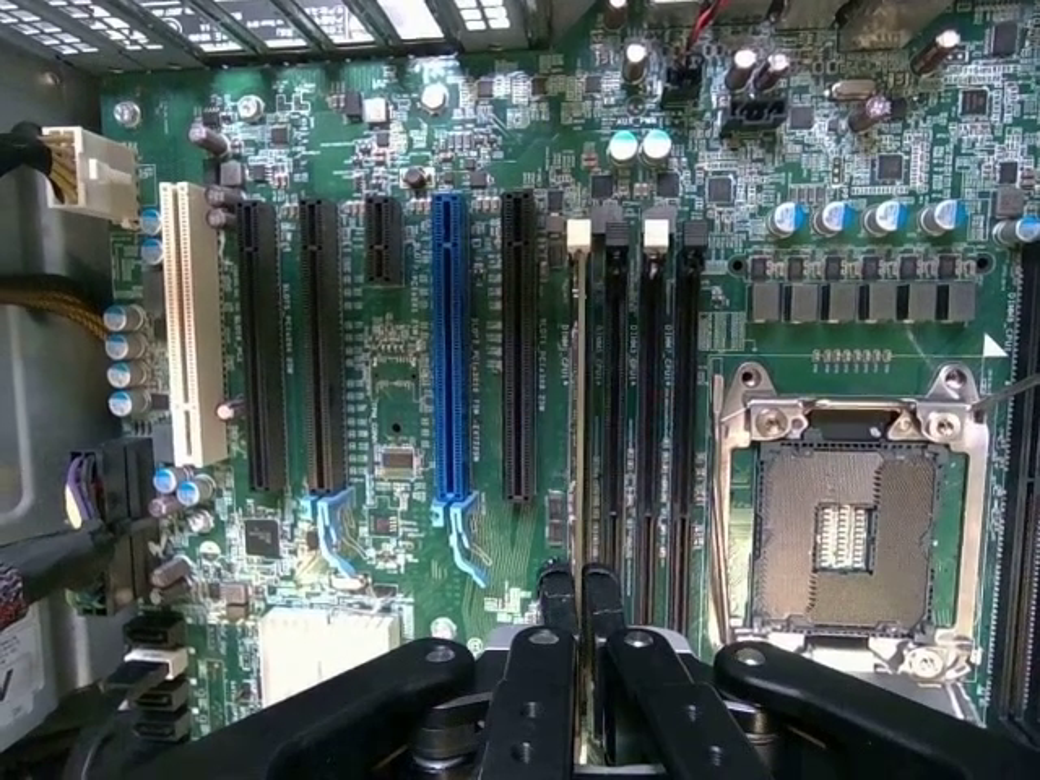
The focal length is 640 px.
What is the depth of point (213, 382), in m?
0.200
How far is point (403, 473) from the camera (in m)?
0.203
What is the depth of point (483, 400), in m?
0.197
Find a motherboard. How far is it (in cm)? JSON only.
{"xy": [644, 299], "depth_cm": 18.5}
